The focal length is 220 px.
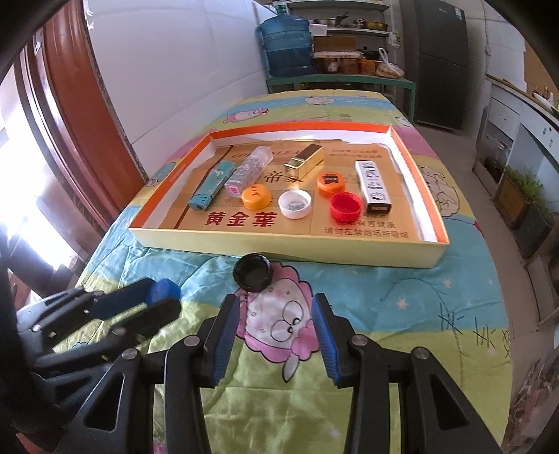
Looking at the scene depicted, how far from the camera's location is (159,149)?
35.6 cm

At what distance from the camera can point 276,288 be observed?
0.157 metres

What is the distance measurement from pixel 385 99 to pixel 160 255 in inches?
27.21

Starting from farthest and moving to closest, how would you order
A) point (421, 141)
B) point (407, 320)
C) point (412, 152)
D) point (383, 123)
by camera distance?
point (383, 123)
point (421, 141)
point (412, 152)
point (407, 320)

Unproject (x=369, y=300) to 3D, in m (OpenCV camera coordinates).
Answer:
(0.066, 0.040, 0.140)

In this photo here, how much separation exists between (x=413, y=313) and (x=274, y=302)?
103 mm

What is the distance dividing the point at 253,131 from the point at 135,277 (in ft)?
0.886

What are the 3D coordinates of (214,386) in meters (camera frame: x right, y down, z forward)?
(-0.023, 0.052, 0.064)

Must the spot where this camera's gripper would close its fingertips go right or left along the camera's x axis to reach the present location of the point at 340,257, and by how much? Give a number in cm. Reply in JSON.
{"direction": "right", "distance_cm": 4.6}

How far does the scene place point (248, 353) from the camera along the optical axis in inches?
5.16

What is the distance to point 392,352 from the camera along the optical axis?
71mm

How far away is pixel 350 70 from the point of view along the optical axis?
808 millimetres

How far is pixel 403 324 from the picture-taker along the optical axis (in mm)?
124

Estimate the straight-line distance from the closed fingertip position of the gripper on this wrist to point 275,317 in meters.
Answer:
0.022

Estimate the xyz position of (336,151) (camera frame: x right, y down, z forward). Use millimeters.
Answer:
(82, -128, 270)

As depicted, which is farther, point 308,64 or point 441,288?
point 308,64

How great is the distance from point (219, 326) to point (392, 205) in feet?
0.625

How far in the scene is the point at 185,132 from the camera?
1.382ft

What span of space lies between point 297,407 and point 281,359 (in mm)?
35

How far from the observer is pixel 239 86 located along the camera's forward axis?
2.085 ft

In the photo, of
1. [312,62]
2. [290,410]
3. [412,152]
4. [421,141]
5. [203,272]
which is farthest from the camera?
[312,62]

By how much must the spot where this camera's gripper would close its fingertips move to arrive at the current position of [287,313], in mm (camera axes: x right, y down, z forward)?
(6, 12, 16)

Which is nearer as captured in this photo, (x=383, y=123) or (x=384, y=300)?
(x=384, y=300)

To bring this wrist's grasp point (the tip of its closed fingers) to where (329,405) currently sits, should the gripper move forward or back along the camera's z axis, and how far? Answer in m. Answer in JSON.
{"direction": "back", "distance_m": 0.029}

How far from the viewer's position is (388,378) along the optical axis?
2.13 inches

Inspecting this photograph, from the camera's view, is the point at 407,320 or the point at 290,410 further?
the point at 407,320

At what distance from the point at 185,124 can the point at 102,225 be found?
0.297 meters
